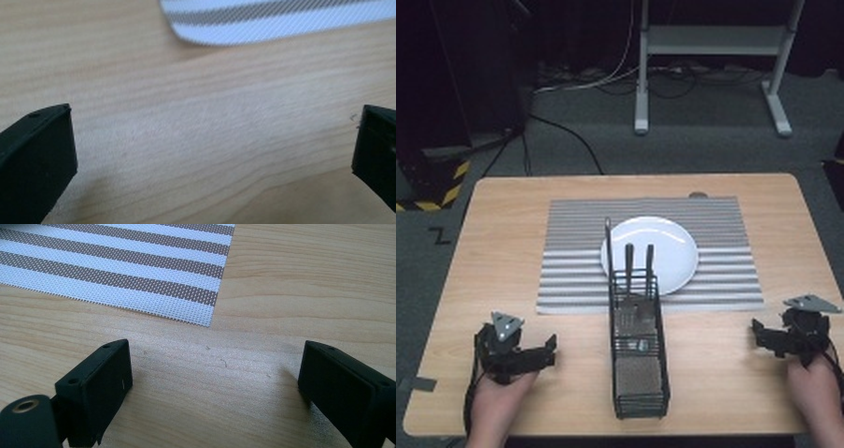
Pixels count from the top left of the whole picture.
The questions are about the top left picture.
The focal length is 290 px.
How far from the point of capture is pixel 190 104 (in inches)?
4.90

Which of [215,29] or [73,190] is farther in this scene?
[215,29]

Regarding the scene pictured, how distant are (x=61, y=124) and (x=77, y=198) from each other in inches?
1.52

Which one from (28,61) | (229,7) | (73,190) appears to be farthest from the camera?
(229,7)

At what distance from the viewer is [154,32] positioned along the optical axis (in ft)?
0.459

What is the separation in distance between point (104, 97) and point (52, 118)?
49 mm

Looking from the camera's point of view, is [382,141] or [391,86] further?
[391,86]

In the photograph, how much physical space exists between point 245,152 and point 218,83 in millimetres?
33

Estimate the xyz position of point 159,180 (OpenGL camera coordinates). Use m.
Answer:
(-0.015, -0.026, -0.109)

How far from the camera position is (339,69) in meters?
0.142

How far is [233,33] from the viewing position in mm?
142

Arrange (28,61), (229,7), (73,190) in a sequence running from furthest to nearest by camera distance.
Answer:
(229,7) > (28,61) > (73,190)

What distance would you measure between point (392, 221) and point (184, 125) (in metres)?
0.086

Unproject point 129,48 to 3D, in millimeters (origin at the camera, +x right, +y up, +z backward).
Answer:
(-33, 30, -134)

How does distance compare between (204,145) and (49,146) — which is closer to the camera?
(49,146)

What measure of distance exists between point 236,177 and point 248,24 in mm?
78

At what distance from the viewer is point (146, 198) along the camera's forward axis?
10.5 centimetres

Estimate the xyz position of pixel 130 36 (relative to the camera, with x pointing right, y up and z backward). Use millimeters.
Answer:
(-33, 37, -137)

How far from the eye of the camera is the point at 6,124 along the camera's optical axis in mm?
112

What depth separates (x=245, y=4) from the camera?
0.500 feet

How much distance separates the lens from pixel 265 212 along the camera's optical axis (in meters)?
0.108

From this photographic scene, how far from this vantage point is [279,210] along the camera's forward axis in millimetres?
109

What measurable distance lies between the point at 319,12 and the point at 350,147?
0.077m
